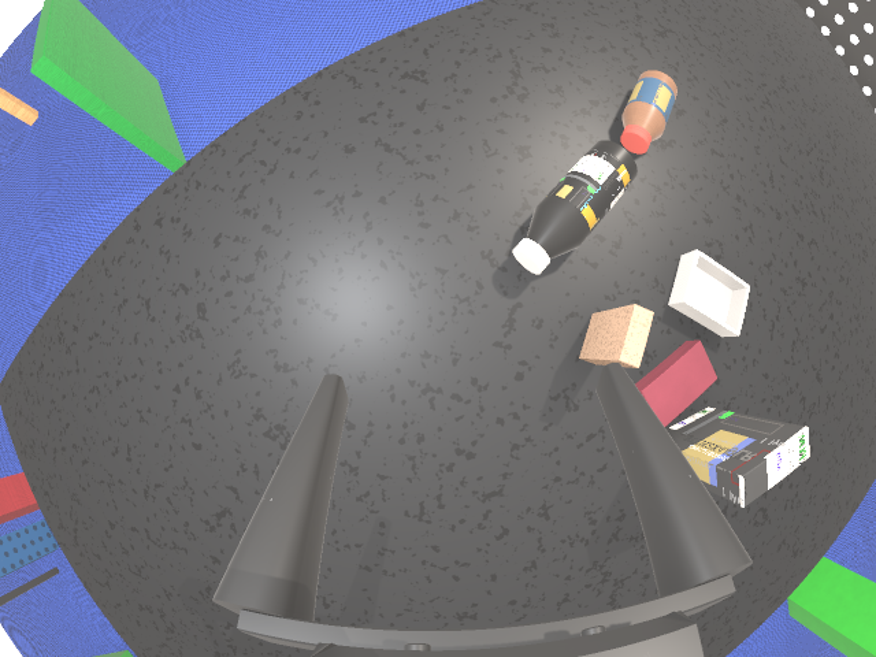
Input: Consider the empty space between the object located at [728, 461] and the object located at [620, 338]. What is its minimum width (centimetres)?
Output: ~10 cm.
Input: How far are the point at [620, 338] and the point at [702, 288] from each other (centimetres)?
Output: ~17 cm.
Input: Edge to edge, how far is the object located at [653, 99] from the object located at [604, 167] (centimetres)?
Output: ~3 cm.
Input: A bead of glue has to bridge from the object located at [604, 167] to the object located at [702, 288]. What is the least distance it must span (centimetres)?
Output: ~9 cm.
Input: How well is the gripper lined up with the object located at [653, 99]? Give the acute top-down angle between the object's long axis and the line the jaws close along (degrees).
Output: ~57°.
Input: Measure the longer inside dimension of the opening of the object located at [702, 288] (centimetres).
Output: ~7 cm.
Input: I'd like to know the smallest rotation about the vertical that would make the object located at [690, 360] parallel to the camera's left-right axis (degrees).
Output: ~33°.
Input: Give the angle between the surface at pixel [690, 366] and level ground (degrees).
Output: ~0°.
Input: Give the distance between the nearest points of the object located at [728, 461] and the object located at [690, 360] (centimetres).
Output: ~1 cm.
